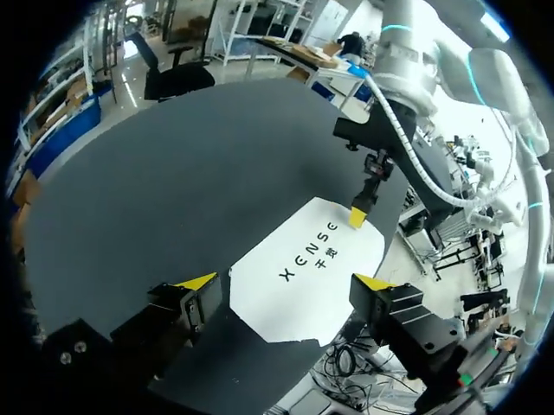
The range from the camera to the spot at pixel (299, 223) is 33.4 centimeters.
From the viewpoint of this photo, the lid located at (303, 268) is 29.5 centimeters away.
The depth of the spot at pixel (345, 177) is 44.7 centimeters.
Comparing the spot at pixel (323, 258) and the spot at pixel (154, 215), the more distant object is the spot at pixel (323, 258).
